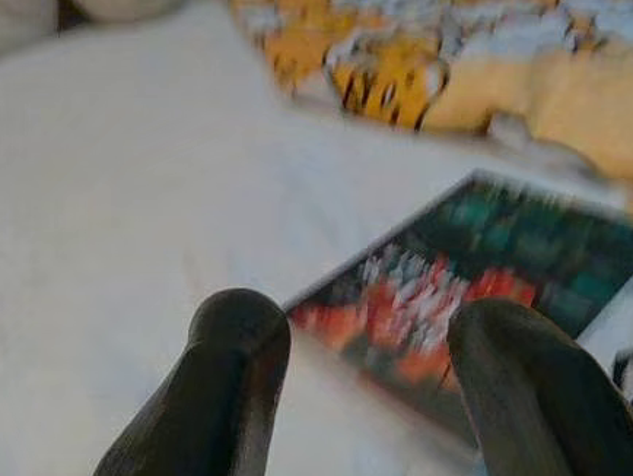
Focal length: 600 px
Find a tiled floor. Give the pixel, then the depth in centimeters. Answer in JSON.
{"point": null, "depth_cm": null}
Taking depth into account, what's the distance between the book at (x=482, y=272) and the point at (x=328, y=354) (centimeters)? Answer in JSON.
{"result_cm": 10.4}
